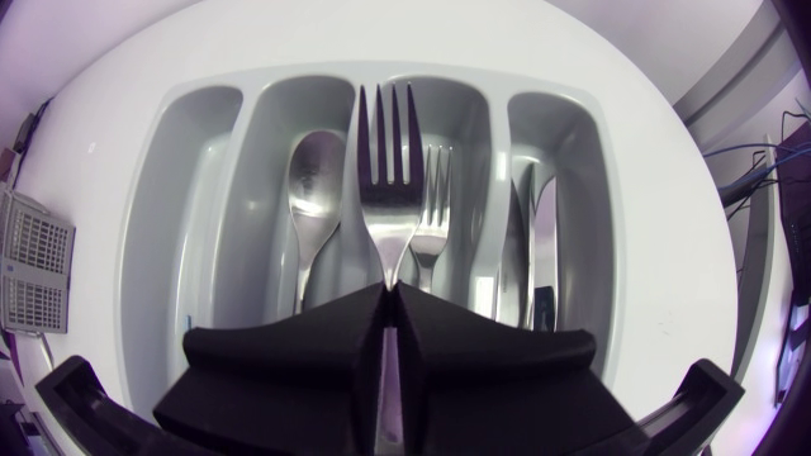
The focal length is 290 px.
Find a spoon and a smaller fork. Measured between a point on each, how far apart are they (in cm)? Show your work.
Spoon: at (311, 177), depth ~ 15.9 cm
Smaller fork: at (432, 202), depth ~ 16.3 cm
Difference in the image plane ~ 7.1 cm
Depth difference = 16.3 - 15.9 = 0.4 cm
Total distance = sqrt(difference in the image plane**2 + depth difference**2) = sqrt(7.1**2 + 0.4**2) = 7.1 cm
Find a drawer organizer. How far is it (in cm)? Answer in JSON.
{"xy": [165, 177], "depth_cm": 15.2}
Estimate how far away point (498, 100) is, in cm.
12.7
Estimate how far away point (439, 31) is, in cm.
21.9
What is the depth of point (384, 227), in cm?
11.1
